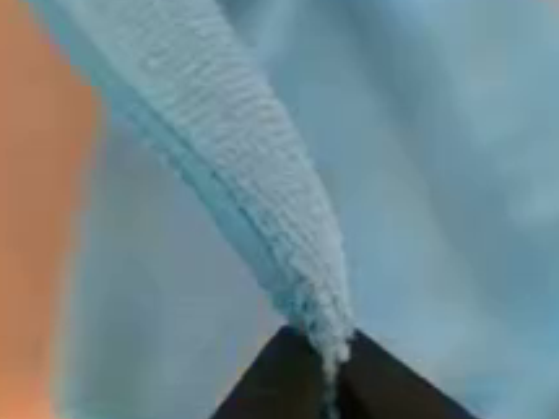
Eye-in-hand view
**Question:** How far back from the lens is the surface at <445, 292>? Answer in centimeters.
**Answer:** 27.1 centimeters.

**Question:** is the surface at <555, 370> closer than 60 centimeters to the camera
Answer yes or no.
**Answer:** Yes.

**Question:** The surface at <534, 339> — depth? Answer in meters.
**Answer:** 0.284 meters.

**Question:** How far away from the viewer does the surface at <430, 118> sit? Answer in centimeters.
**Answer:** 27.4 centimeters.

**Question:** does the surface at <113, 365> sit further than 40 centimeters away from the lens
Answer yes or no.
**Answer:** No.

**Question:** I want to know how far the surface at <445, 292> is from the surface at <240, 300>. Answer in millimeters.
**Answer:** 70 millimeters.

